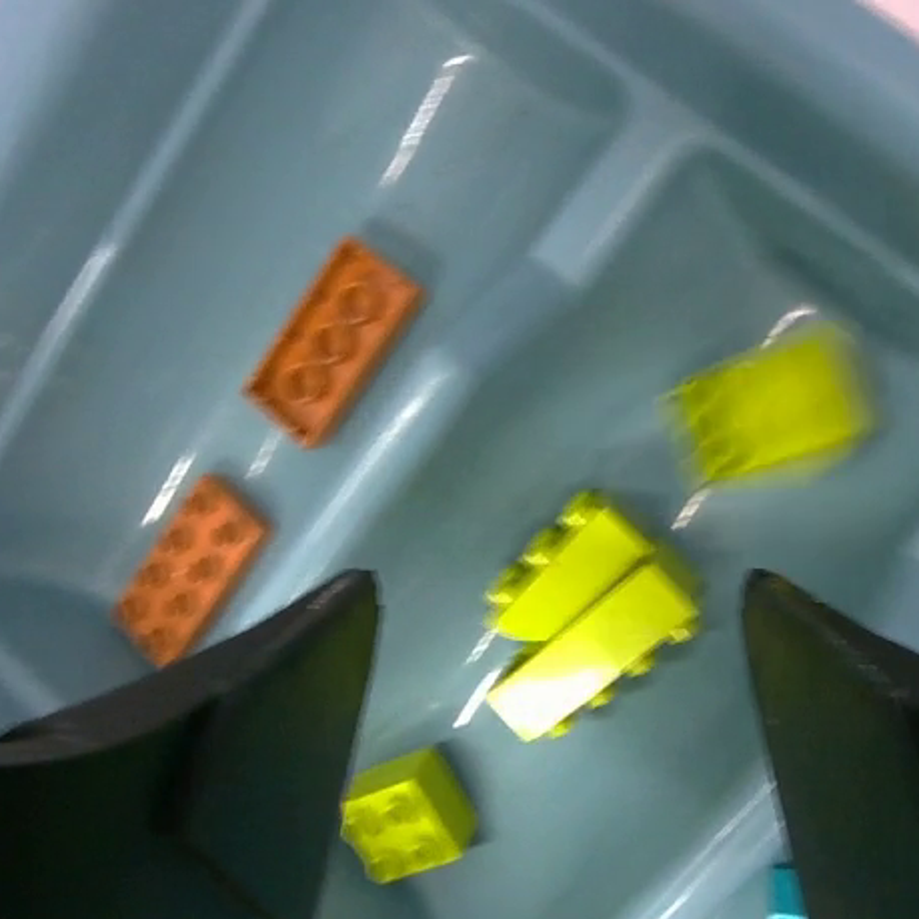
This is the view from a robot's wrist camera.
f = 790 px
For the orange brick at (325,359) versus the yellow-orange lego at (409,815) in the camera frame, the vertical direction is up.
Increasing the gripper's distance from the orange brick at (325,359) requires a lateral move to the right.
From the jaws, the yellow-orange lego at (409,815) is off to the left as seen in the photo.
